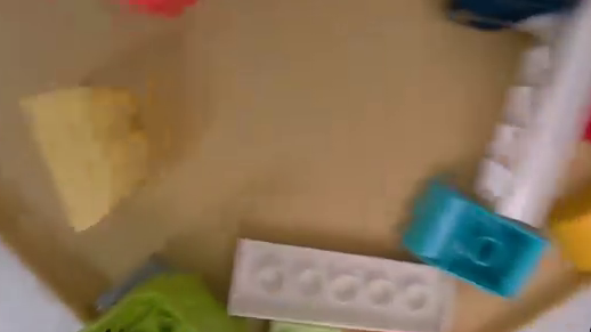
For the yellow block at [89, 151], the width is 1.5 inches.
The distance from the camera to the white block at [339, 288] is 7.7 inches.
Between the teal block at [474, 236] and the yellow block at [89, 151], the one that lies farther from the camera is the teal block.
